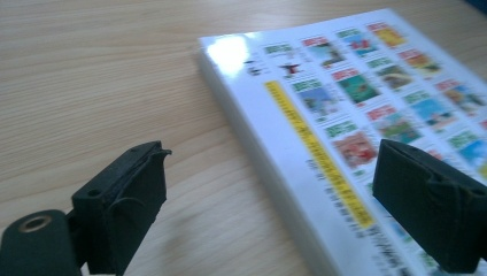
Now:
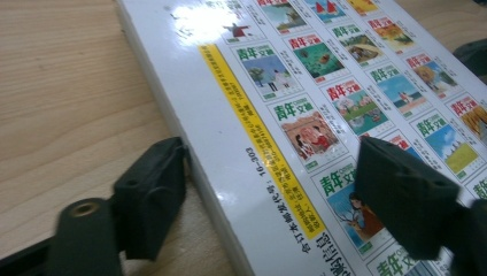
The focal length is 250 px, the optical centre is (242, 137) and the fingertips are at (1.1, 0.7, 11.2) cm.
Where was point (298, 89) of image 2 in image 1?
[343, 113]
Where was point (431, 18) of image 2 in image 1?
[456, 45]
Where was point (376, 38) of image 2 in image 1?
[406, 67]
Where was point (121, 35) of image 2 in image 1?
[197, 74]
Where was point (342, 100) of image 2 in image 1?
[381, 121]
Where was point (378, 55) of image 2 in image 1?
[409, 82]
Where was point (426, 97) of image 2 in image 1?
[457, 116]
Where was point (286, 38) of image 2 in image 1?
[330, 72]
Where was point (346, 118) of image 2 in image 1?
[386, 136]
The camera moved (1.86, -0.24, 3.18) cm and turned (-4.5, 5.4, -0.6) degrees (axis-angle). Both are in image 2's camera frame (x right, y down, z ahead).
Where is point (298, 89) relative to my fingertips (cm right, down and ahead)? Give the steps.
Match in image 1: (343, 113)
Lens distortion: small
Corrected for the turn = (343, 113) rotated by (4.5, -5.4, 0.6) degrees = (318, 95)
Parallax in x = 318 - 298 = 20 px
Pixels from centre = 318 - 242 = 76 px
Depth = (focal length × move right - pixels from centre × move ahead) / parallax = (250 × 1.86 - 76 × 3.18) / 20 = (465 - 241.68) / 20 = 223.32 / 20 = 11.2 cm
Right of the camera = (x - centre x) × depth / focal length = (298 - 242) × 11.2 / 250 = 2.5 cm
Down from the camera = (y - centre y) × depth / focal length = (89 - 137) × 11.2 / 250 = -2.2 cm
Offset = (right, down, depth) - fingertips = (2.5, -2.2, 11.2) - (1.1, 0.7, 11.2) = (1.4, -2.9, 0.0) cm
Between the fingers? no
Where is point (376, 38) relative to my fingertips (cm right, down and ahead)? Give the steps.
Match in image 1: (406, 67)
Lens distortion: small
Corrected for the turn = (406, 67) rotated by (4.5, -5.4, 0.6) degrees = (378, 51)
Parallax in y = 51 - 38 = 13 px
Pixels from centre = 51 - 137 = -86 px
Depth = (focal length × move down - pixels from centre × move ahead) / parallax = (250 × (-0.24) - (-86) × 3.18) / 13 = (-60 - (-273.48)) / 13 = 213.48 / 13 = 16.4 cm
Right of the camera ≈ 8.9 cm
Down from the camera ≈ -6.6 cm
Offset = (right, down, depth) - fingertips = (8.9, -6.6, 16.4) - (1.1, 0.7, 11.2) = (7.8, -7.3, 5.2) cm
Between the fingers? no
